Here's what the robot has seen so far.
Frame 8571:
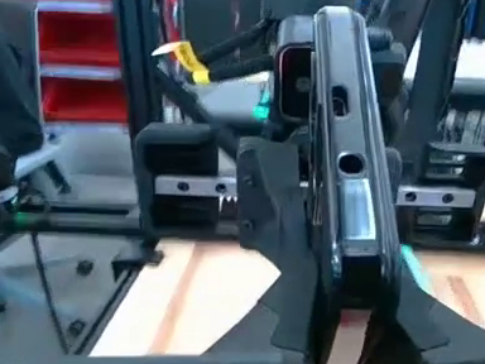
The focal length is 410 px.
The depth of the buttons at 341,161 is 73 mm.
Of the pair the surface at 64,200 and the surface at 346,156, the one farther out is the surface at 64,200.
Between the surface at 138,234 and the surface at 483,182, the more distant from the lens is the surface at 138,234.
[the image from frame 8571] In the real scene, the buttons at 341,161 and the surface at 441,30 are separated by 457 mm, point to point.
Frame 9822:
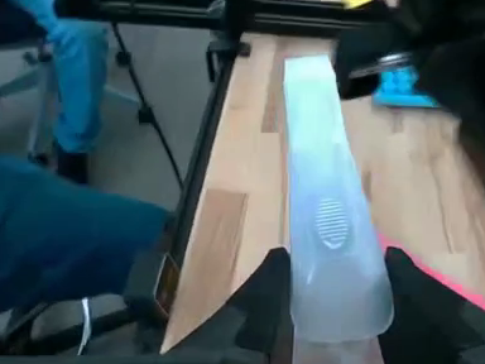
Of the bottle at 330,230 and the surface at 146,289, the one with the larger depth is the surface at 146,289.
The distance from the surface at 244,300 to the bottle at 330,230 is 33 mm.
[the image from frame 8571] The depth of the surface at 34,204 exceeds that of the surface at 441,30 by 222 mm.
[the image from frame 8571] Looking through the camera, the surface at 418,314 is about 64 mm away.
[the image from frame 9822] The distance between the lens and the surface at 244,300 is 73 mm.
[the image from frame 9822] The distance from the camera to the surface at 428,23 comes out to 259 mm.
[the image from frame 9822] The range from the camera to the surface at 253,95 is 554 mm.
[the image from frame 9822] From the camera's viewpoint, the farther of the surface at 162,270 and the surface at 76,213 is the surface at 76,213.
